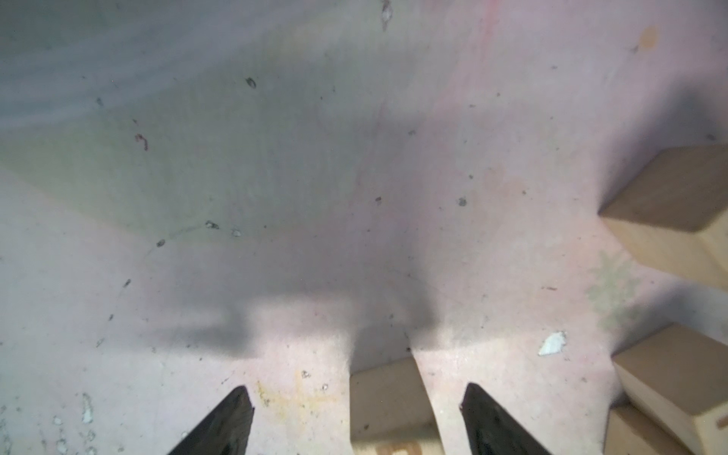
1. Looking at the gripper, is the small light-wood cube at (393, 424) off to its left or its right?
Pretty sure it's right.
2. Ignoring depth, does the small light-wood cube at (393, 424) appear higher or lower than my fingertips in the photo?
In the photo, the small light-wood cube at (393, 424) appears lower than the fingertips.
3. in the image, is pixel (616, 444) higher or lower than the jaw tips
In the image, pixel (616, 444) appears lower than the jaw tips.
